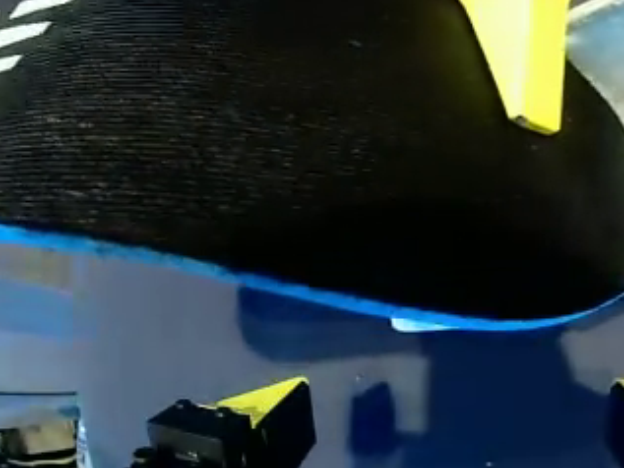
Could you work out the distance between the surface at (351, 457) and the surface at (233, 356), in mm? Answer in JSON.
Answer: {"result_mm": 85}
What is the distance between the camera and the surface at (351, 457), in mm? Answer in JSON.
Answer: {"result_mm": 189}
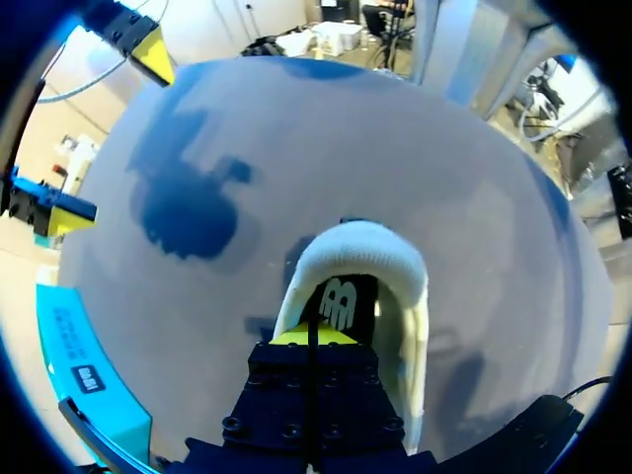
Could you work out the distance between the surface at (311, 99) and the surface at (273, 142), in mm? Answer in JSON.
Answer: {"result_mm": 86}
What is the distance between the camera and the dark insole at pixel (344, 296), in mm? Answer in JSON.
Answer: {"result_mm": 117}
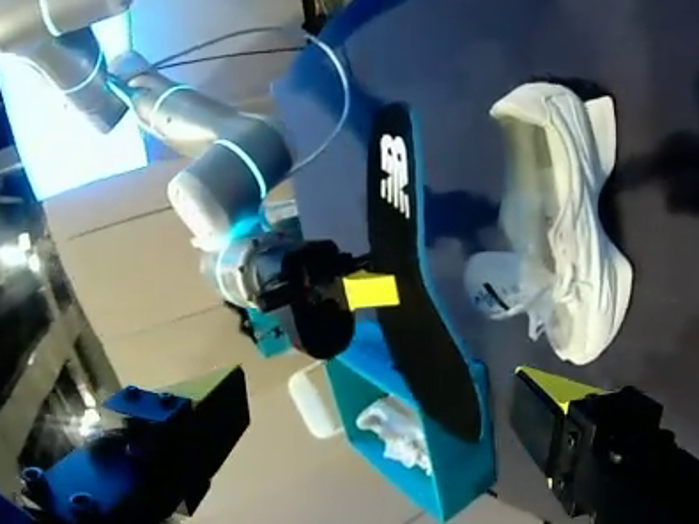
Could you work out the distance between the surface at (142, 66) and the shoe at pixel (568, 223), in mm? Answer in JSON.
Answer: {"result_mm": 730}
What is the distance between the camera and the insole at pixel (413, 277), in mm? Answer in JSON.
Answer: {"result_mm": 239}
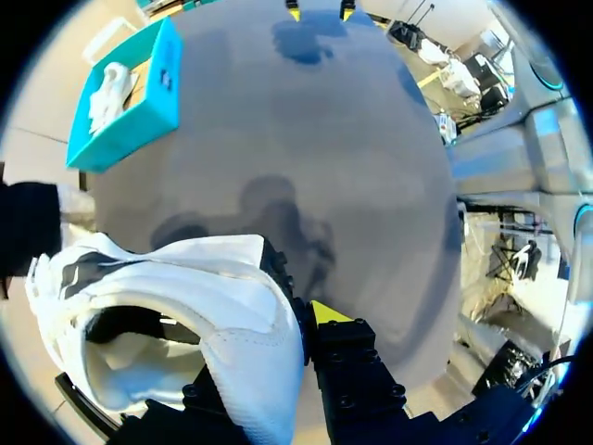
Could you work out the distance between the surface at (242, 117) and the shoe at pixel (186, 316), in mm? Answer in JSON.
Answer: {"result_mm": 399}
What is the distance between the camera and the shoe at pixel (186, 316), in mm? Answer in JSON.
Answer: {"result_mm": 58}
